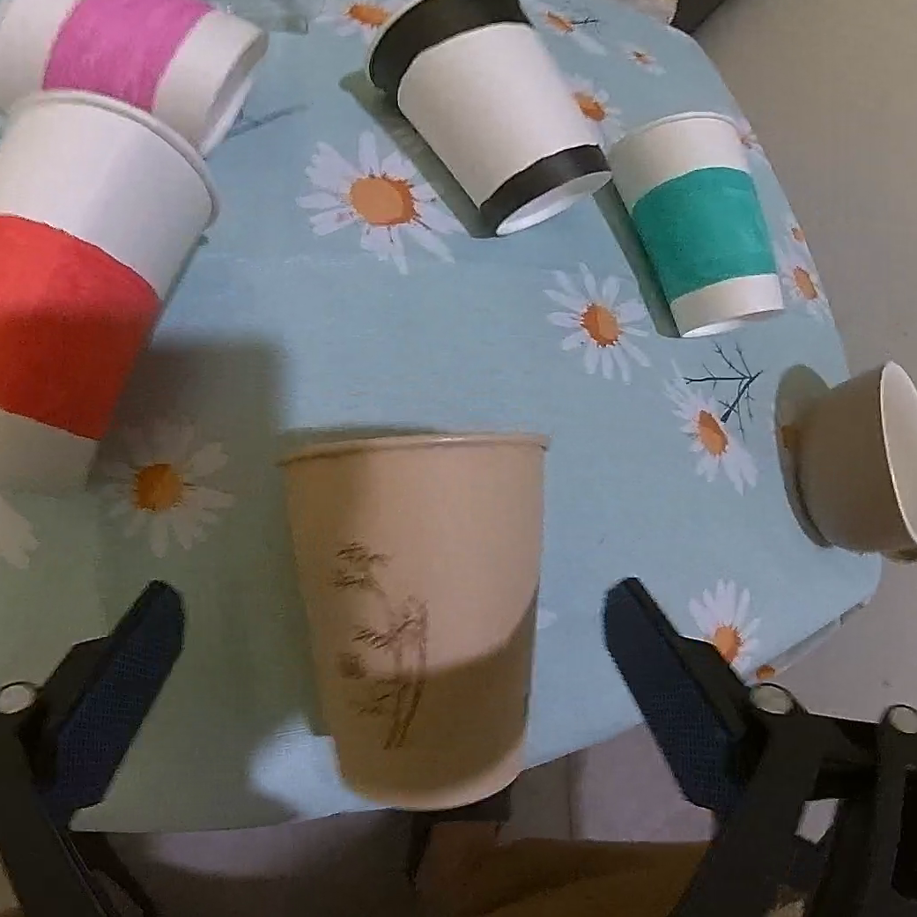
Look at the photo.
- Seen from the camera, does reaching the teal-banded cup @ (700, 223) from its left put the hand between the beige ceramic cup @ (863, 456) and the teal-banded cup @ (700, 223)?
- No.
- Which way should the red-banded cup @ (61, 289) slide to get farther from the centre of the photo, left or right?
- Left.
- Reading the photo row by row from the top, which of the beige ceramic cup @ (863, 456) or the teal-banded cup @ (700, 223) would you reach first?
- The teal-banded cup.
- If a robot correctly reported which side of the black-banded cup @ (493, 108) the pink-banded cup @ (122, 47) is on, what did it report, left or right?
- Left.
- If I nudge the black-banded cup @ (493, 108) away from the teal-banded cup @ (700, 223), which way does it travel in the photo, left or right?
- Left.
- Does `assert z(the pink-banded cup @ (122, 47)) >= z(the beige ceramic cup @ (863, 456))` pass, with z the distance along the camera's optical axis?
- No.
